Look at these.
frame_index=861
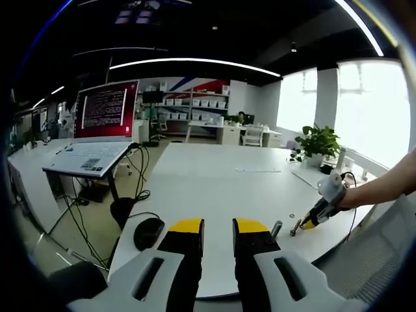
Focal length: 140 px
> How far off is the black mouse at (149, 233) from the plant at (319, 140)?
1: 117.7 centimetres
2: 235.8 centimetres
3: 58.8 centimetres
1
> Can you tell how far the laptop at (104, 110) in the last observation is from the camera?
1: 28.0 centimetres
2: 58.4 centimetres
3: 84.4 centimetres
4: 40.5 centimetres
4
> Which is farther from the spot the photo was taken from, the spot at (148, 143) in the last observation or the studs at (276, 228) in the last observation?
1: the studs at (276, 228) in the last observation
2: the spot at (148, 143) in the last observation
2
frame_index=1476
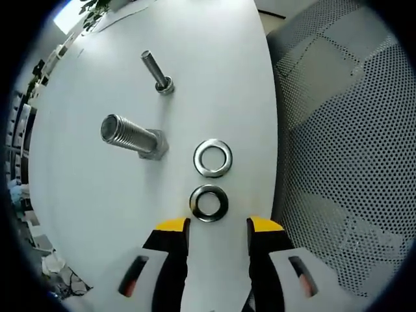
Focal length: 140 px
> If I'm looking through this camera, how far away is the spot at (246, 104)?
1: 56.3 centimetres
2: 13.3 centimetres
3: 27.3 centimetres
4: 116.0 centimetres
2
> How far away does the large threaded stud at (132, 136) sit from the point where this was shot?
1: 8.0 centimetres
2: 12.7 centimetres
1
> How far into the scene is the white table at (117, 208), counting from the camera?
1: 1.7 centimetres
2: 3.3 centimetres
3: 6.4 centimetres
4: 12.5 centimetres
4
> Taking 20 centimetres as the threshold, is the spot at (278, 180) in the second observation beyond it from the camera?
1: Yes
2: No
2
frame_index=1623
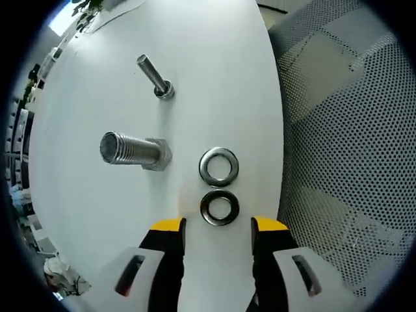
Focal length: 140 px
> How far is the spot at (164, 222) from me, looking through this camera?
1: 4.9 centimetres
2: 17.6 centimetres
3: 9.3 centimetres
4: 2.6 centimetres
3
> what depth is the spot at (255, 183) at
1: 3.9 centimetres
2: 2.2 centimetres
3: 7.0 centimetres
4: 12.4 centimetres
4
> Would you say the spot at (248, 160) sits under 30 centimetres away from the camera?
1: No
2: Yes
2
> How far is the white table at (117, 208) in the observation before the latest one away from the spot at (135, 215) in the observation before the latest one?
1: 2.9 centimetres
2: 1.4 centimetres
1
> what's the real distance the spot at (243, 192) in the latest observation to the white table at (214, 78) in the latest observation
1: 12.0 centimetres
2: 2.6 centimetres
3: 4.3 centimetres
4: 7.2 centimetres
1
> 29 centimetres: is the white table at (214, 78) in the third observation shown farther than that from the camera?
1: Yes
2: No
2
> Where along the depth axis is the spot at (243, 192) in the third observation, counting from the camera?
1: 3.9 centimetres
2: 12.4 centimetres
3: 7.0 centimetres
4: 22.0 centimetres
2
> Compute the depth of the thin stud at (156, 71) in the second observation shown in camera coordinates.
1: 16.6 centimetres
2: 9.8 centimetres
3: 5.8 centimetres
2
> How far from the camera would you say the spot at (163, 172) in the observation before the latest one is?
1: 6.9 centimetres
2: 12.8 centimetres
2
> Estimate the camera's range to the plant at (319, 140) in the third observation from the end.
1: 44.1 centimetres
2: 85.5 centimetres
2
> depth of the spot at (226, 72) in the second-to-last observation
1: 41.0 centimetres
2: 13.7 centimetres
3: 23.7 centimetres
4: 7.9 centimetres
2
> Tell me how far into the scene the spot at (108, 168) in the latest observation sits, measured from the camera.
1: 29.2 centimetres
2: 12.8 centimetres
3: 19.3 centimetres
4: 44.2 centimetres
2
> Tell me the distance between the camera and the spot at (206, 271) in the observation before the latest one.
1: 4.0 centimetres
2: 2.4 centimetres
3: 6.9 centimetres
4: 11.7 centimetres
4
